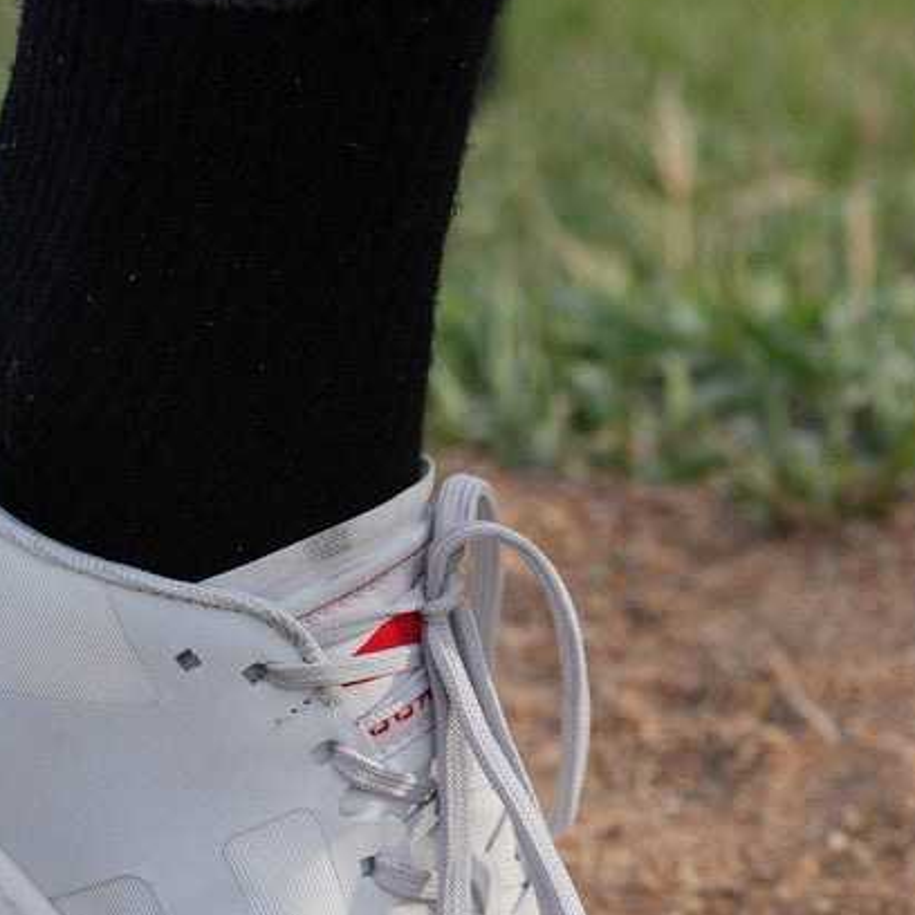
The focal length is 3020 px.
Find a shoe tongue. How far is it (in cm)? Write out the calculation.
Pixel: (353, 588)
Opposite edges: (339, 525), (400, 750)
Size in the image = √((400 − 339)² + (750 − 525)²) = 233 px
Physical size ≈ 5.0 cm
Distance = focal length × physical size / size in the image = 3020 × 5.0 / 233 = 64.8 cm
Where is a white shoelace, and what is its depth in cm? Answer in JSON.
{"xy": [494, 761], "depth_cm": 64.4}
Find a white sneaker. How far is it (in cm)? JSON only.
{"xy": [205, 864], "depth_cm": 63.4}
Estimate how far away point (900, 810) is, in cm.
86.2
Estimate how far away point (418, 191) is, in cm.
61.1
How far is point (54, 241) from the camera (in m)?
0.622
